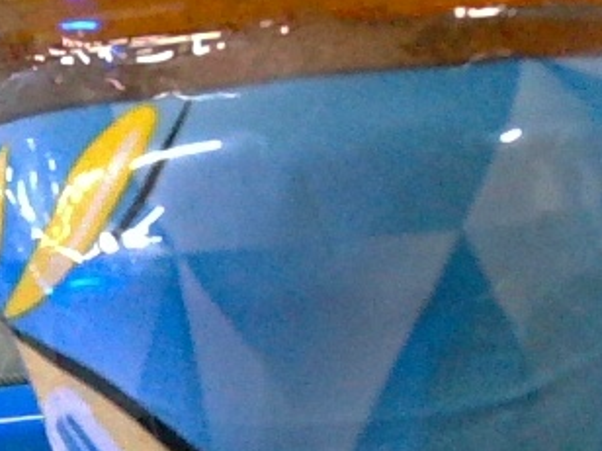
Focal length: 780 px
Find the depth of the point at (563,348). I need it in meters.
~0.057 m
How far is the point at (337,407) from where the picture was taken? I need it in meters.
~0.055 m
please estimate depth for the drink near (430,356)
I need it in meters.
~0.055 m
